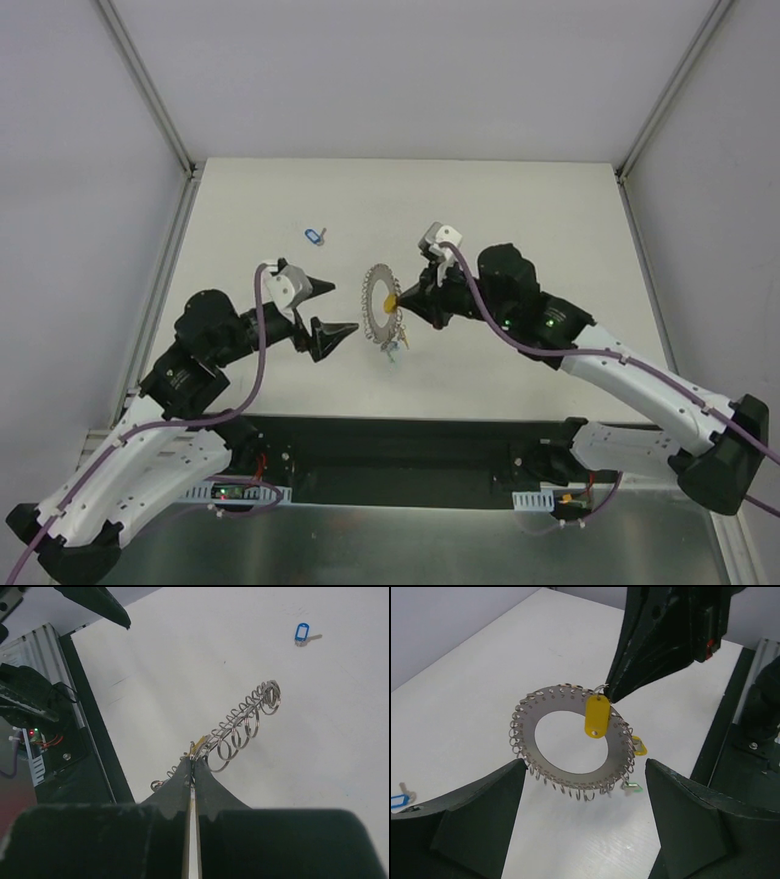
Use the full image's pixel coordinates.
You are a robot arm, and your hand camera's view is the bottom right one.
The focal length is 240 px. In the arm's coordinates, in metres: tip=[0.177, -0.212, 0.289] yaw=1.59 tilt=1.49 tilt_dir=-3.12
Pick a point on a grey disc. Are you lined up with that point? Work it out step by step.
Grey disc: at (526, 739)
Going straight down, the gripper lands at: (591, 847)
Gap right in the picture ≈ -0.076 m
Gap up in the picture ≈ 0.095 m
Picture right, in the arm's axes = (cos(yaw), sin(yaw)) = (cos(1.59), sin(1.59)) = (-0.019, 1.000)
Picture up, in the arm's axes = (-sin(yaw), cos(yaw)) = (-1.000, -0.019)
Move = gap right * picture right + gap up * picture up = -0.076 * (-0.019, 1.000) + 0.095 * (-1.000, -0.019) = (-0.094, -0.078) m
New position = tip + move = (0.177, -0.212) + (-0.094, -0.078) = (0.083, -0.290) m
Distance to move = sqrt((-0.094)^2 + (-0.078)^2) = 0.122 m
Lined up (within 0.02 m)? 0.122 >= 0.02, so no
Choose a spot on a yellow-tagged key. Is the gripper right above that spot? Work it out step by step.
Yellow-tagged key: at (596, 716)
Going straight down, the gripper lands at: (591, 847)
Gap right in the picture ≈ 0.011 m
Gap up in the picture ≈ 0.079 m
Picture right, in the arm's axes = (cos(yaw), sin(yaw)) = (cos(1.59), sin(1.59)) = (-0.019, 1.000)
Picture up, in the arm's axes = (-sin(yaw), cos(yaw)) = (-1.000, -0.019)
Move = gap right * picture right + gap up * picture up = 0.011 * (-0.019, 1.000) + 0.079 * (-1.000, -0.019) = (-0.079, 0.009) m
New position = tip + move = (0.177, -0.212) + (-0.079, 0.009) = (0.098, -0.203) m
Distance to move = sqrt((-0.079)^2 + 0.009^2) = 0.080 m
Lined up (within 0.02 m)? 0.080 >= 0.02, so no
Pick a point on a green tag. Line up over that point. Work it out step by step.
Green tag: at (632, 786)
Going straight down, the gripper lands at: (591, 847)
Gap right in the picture ≈ 0.077 m
Gap up in the picture ≈ 0.103 m
Picture right, in the arm's axes = (cos(yaw), sin(yaw)) = (cos(1.59), sin(1.59)) = (-0.019, 1.000)
Picture up, in the arm's axes = (-sin(yaw), cos(yaw)) = (-1.000, -0.019)
Move = gap right * picture right + gap up * picture up = 0.077 * (-0.019, 1.000) + 0.103 * (-1.000, -0.019) = (-0.104, 0.075) m
New position = tip + move = (0.177, -0.212) + (-0.104, 0.075) = (0.073, -0.137) m
Distance to move = sqrt((-0.104)^2 + 0.075^2) = 0.128 m
Lined up already (within 0.02 m)? 0.128 >= 0.02, so no
